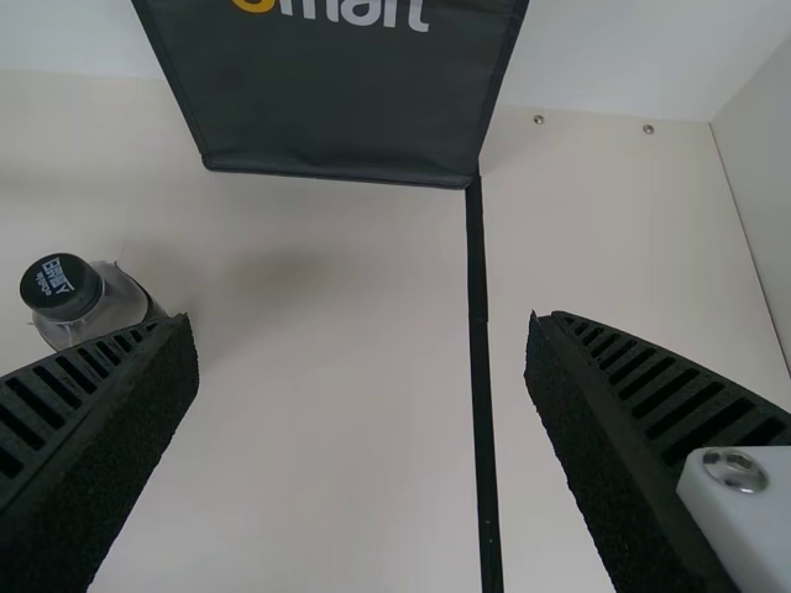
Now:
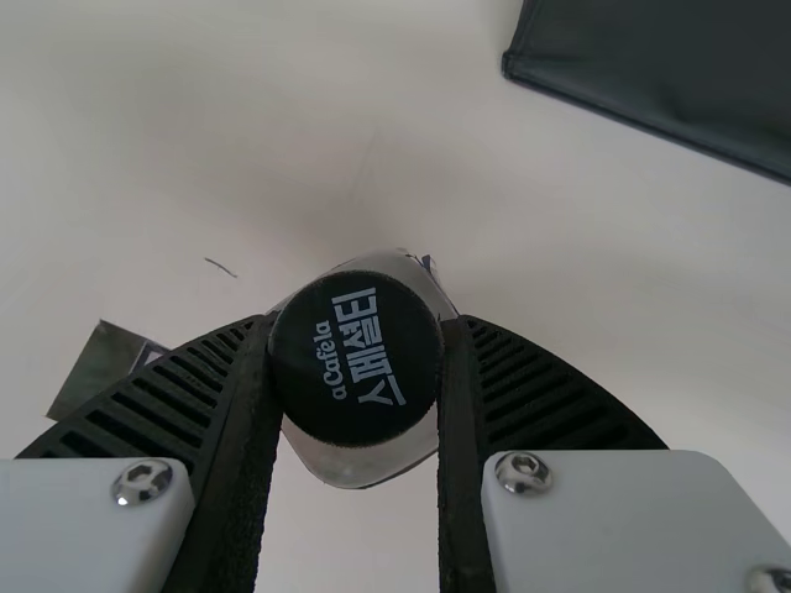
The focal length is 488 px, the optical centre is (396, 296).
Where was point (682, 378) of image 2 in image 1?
[347, 302]
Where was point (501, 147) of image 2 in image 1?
[214, 207]
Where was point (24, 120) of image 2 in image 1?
out of view
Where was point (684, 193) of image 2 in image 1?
[330, 203]
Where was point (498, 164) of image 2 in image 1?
[214, 217]
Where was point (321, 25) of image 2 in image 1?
[89, 168]
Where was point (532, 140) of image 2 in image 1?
[233, 198]
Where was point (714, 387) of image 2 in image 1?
[368, 302]
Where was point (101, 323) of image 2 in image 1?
out of view
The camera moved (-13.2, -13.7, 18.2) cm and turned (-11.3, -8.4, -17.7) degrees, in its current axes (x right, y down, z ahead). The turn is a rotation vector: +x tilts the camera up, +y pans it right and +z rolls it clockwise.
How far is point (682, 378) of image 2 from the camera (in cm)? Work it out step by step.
Same point in image 1: (347, 302)
Lens distortion: small
Without the rotation = (347, 302) rotated by (11.3, 8.4, 17.7) degrees = (433, 202)
Parallax in x = 433 - 682 = -249 px
Pixels from centre = 433 - 396 = 37 px
Depth = (focal length · move right - pixels from centre · move ahead) / parallax = (488 · (-13.2) - 37 · 18.2) / (-249) = (-6441.6 - 673.4) / (-249) = -7115 / (-249) = 28.6 cm
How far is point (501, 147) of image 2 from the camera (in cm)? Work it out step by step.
Same point in image 1: (214, 207)
Lens distortion: small
Without the rotation = (214, 207) rotated by (11.3, 8.4, 17.7) degrees = (333, 67)
Parallax in x = 333 - 501 = -168 px
Pixels from centre = 333 - 396 = -63 px
Depth = (focal length · move right - pixels from centre · move ahead) / parallax = (488 · (-13.2) - (-63) · 18.2) / (-168) = (-6441.6 - (-1146.6)) / (-168) = -5295 / (-168) = 31.5 cm
